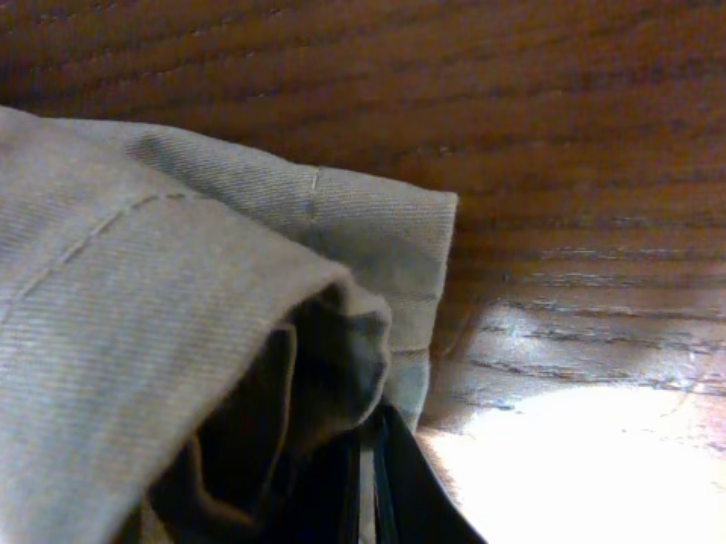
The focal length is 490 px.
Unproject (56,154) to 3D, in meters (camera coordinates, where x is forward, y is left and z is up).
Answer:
(0.070, 0.044, 0.017)

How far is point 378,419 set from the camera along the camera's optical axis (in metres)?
0.09

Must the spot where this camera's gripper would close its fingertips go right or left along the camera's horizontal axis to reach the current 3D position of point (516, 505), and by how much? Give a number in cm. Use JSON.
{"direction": "right", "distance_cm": 3.1}

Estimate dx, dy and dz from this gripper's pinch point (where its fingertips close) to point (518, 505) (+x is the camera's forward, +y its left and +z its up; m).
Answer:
(0.003, -0.031, -0.012)

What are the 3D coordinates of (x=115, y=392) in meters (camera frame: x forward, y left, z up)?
(0.056, 0.028, -0.014)

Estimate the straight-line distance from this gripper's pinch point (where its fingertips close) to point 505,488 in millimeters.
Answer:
29

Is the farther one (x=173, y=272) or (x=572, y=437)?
(x=572, y=437)

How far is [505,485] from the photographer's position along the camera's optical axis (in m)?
0.10

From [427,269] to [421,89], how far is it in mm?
26

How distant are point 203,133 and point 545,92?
52 millimetres

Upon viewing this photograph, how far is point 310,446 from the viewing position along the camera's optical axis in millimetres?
89

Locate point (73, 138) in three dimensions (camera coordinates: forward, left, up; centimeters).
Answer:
(7.5, 4.4, 2.1)

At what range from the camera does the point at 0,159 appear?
0.07 meters

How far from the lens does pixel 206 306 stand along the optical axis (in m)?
0.06

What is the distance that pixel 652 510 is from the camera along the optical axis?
0.276ft

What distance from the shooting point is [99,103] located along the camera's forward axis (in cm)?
8.3

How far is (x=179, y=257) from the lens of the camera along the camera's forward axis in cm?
6.1

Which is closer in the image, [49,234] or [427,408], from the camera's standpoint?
[49,234]

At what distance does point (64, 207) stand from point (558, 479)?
91mm

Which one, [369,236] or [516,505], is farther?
[516,505]

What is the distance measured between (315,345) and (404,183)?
0.03 meters

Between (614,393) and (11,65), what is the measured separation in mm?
116

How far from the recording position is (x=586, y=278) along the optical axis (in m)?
0.07
